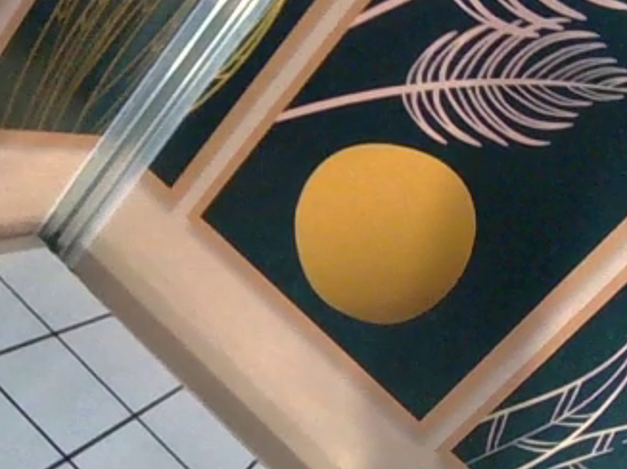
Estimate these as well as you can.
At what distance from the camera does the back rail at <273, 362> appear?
It's roughly 78.8 cm from the lens.

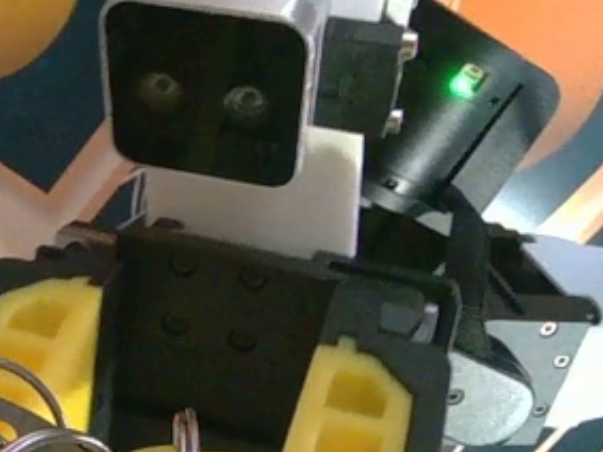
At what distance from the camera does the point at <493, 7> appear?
It's roughly 65.9 cm from the lens.

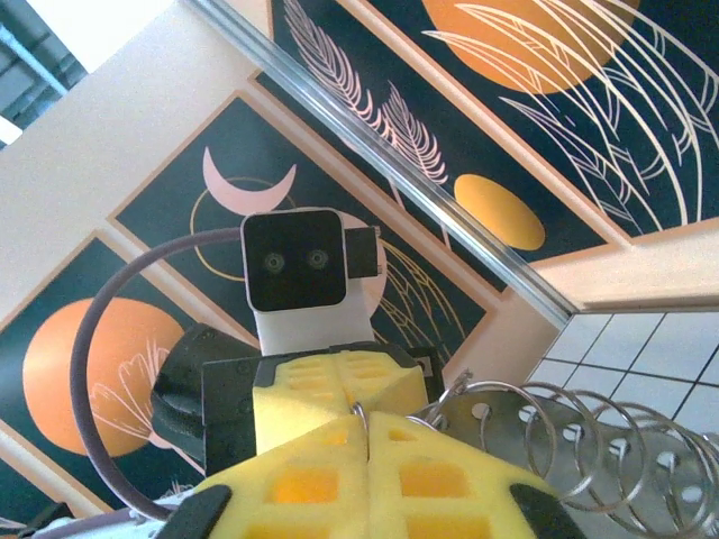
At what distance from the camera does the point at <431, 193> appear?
It's roughly 81.2 cm from the lens.

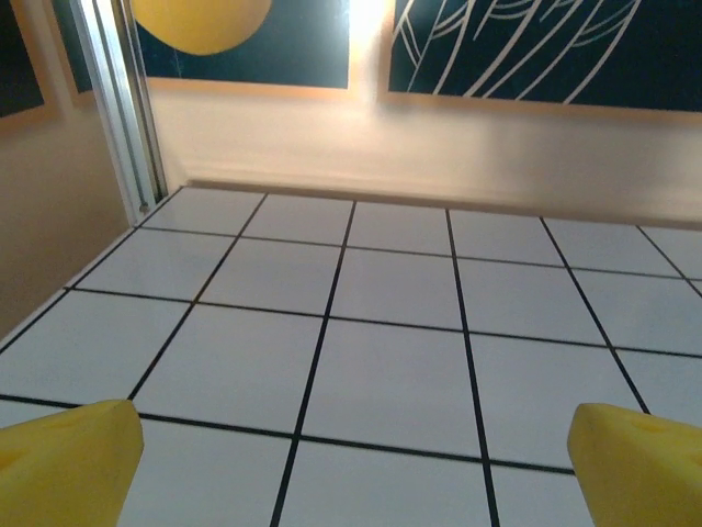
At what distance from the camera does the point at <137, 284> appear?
It's roughly 34.0 cm from the lens.

